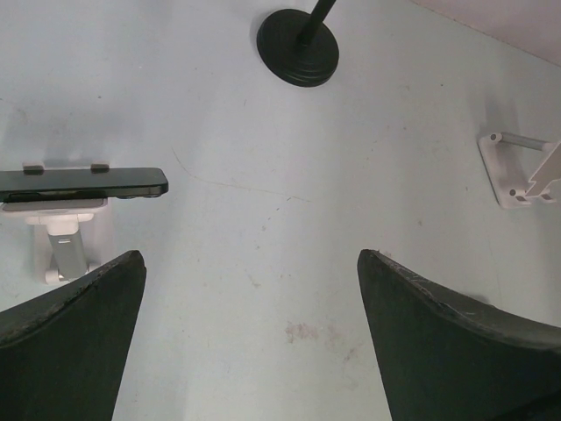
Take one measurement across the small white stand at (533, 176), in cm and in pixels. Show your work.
True size ≈ 8.5 cm
Opposite edges: (532, 203), (536, 139)
Size in the image = sqrt((536 - 532)^2 + (203 - 139)^2) = 64 px
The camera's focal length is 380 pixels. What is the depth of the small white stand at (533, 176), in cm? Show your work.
Depth = focal length * true size / size in the image = 380 * 8.5 / 64 = 50.5 cm
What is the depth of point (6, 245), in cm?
32.9
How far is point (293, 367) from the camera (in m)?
0.37
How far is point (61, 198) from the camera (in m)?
0.26
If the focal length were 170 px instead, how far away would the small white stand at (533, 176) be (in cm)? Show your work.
Depth = focal length * true size / size in the image = 170 * 8.5 / 64 = 22.6 cm
